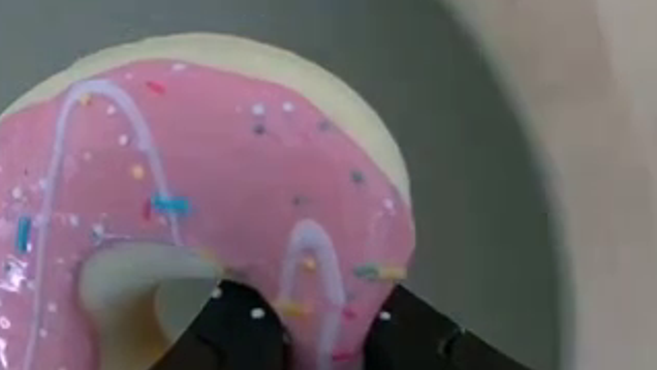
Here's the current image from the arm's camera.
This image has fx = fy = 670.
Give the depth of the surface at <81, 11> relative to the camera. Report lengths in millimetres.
About 139 millimetres.
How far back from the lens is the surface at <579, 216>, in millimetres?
About 147 millimetres.
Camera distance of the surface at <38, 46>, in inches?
About 5.5 inches.
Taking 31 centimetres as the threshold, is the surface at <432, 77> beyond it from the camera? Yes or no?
No.
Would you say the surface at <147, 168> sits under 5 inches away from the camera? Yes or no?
Yes.
